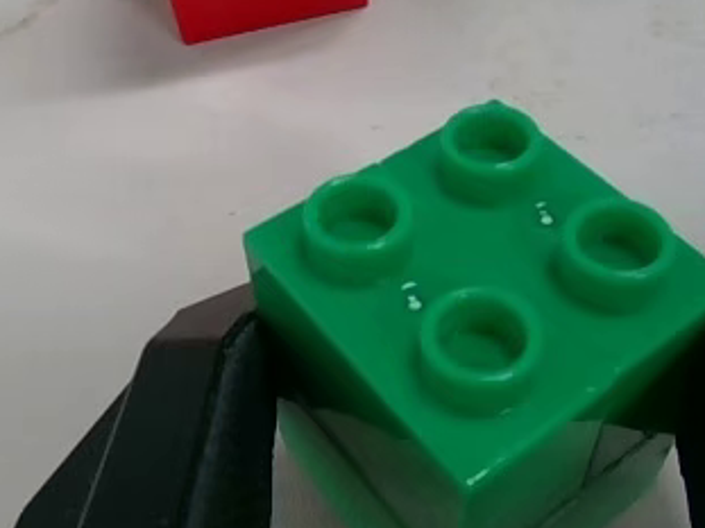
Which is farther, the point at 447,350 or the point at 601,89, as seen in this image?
the point at 601,89

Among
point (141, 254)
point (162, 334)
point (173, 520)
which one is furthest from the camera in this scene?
point (141, 254)

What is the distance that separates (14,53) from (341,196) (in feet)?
0.283

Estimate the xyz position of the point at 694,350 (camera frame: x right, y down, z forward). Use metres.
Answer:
(0.032, 0.008, 0.081)

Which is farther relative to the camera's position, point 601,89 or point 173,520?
point 601,89

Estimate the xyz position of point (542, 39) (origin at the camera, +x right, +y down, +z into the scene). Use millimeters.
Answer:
(30, -35, 139)

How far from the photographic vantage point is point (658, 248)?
79 mm

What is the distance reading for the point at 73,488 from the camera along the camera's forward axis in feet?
0.225

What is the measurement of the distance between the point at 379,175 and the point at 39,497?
0.133ft

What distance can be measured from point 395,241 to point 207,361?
0.065ft

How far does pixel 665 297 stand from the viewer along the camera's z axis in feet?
0.254

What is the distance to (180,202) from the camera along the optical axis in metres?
0.128

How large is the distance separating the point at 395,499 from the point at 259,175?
62mm

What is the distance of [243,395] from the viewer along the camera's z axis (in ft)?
0.270

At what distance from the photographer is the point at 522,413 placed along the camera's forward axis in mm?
72

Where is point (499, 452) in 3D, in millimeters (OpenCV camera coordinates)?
(12, 15, 69)

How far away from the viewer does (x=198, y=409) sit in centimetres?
7.4

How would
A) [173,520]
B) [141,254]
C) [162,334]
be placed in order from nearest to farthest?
[173,520] → [162,334] → [141,254]

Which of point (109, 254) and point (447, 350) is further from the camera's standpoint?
point (109, 254)

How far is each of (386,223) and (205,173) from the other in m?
0.053

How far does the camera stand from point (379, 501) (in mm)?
86

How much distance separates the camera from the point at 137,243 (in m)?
0.124

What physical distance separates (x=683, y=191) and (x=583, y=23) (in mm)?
35
